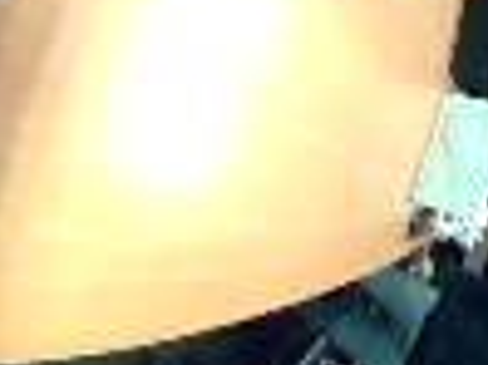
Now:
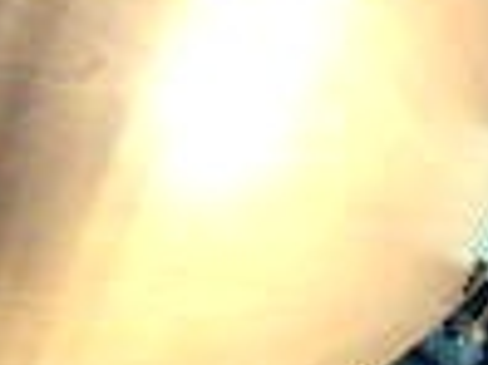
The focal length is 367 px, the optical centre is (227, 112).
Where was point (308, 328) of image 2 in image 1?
[214, 193]
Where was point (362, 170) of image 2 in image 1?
[232, 57]
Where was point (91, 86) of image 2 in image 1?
out of view
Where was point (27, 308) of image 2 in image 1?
[4, 95]
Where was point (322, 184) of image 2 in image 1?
[198, 58]
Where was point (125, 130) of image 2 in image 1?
out of view
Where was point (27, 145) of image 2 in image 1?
out of view
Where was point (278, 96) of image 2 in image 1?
out of view
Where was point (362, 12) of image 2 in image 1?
out of view
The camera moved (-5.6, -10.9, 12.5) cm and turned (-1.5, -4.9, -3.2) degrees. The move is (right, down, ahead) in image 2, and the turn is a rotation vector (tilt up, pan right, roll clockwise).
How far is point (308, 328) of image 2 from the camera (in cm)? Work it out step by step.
In image 1: (214, 193)
Lens distortion: too large to triangulate
Estimated depth ≈ 29.4 cm
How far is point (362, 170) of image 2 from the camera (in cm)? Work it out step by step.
In image 1: (232, 57)
Lens distortion: too large to triangulate
Estimated depth ≈ 25.8 cm
